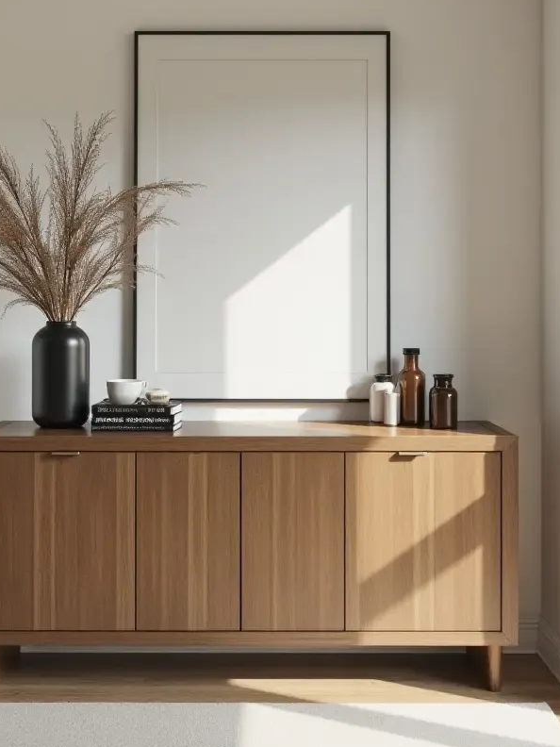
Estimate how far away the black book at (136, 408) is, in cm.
306.1
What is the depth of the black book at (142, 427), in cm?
305.7
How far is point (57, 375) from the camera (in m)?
3.121
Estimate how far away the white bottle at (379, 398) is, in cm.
325.2
